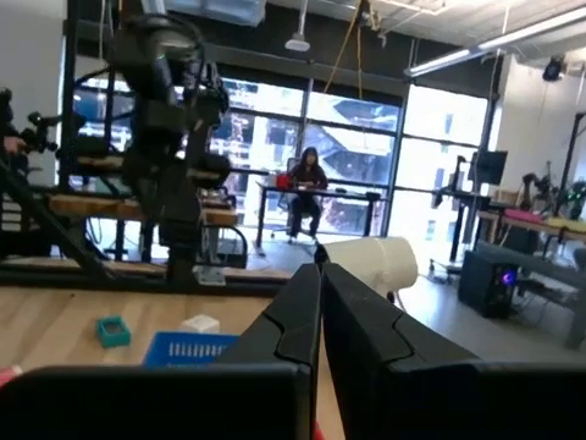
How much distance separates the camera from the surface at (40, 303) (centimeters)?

It's about 62.5 centimeters away.

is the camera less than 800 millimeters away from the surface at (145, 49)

Yes.

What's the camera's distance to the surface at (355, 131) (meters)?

4.520 meters from the camera.

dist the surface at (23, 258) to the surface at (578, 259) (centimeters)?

~357.0 centimeters

